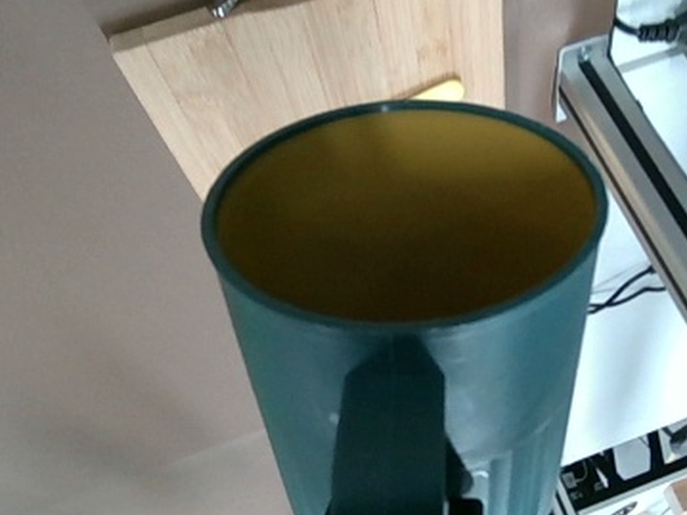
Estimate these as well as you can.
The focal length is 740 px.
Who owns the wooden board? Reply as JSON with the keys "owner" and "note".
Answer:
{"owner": null, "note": "The photo can't show who owns the board, so I can't tell."}
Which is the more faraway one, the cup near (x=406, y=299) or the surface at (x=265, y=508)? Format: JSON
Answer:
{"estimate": "surface at (x=265, y=508)"}
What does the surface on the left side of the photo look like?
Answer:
It is a plain, smooth, greyish-brown surface.
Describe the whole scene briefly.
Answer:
A dark green, cup-like container with a yellowish-brown inside fills the middle of the view, seen from above at an angle. Behind it is a light wooden board on a greyish-brown surface. On the right are a metal rail, black cables and a white area.
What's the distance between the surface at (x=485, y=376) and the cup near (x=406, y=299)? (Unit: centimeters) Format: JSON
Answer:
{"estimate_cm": 6.3}
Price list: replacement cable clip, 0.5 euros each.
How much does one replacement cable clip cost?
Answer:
One replacement cable clip costs 0.5 euros.
